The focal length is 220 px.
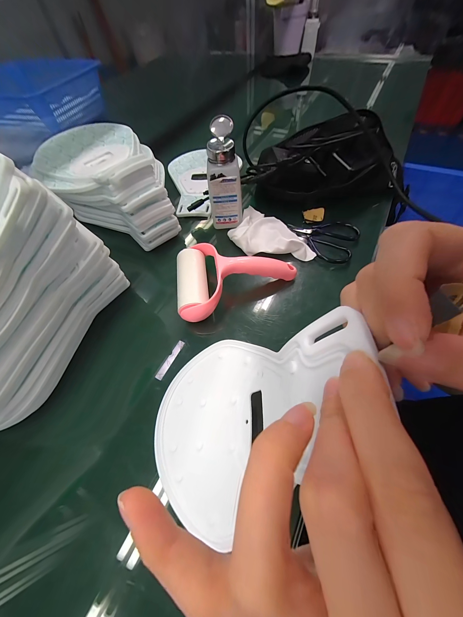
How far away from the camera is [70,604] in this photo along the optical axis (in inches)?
26.20

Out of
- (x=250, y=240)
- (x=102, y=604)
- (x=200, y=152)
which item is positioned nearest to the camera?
(x=250, y=240)

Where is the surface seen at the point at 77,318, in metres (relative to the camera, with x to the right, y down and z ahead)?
(-0.206, 0.013, 0.290)

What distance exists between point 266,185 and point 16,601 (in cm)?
125.8

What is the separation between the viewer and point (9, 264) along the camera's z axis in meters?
0.192

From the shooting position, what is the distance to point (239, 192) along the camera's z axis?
0.345 metres

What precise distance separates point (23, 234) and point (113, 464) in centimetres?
125.3

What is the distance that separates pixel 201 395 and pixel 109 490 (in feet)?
3.785

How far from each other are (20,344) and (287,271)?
33.2 cm

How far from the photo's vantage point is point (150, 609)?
749mm

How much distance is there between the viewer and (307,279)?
1.098ft

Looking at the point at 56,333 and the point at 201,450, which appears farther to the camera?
the point at 56,333

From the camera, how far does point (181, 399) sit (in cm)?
25.5

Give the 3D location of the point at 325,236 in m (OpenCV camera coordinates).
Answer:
(0.163, -0.124, 0.374)

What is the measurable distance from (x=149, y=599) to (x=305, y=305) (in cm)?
120.4

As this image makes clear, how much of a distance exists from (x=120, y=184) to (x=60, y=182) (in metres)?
0.141

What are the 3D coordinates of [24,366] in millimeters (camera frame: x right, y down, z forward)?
(-224, 63, 234)

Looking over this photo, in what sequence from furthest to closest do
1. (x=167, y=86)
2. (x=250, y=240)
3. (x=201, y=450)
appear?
(x=167, y=86), (x=250, y=240), (x=201, y=450)

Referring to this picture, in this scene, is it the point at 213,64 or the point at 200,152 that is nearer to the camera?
the point at 200,152

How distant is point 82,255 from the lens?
24.7 centimetres

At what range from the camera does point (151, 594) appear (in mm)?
786

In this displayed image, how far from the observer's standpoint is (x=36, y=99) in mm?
540

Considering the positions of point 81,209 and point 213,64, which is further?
point 213,64
